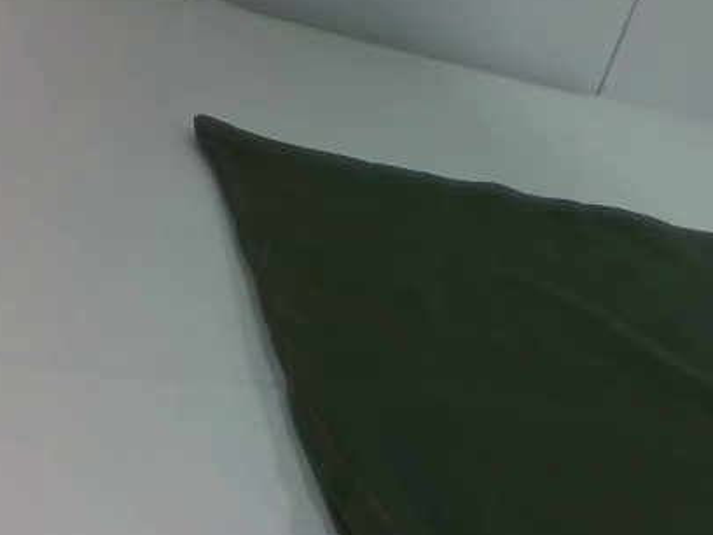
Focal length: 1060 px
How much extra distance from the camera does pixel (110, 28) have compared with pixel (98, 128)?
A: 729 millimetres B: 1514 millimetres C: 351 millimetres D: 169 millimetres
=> D
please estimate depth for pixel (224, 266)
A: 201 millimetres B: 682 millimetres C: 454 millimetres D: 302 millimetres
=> C
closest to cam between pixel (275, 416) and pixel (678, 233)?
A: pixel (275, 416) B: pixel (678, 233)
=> A
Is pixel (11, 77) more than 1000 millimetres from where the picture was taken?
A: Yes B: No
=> B
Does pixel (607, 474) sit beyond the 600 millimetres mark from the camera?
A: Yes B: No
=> B
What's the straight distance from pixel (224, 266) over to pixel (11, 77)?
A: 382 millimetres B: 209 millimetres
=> B
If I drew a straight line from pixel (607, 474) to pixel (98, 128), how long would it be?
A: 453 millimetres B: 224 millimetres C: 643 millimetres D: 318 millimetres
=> D
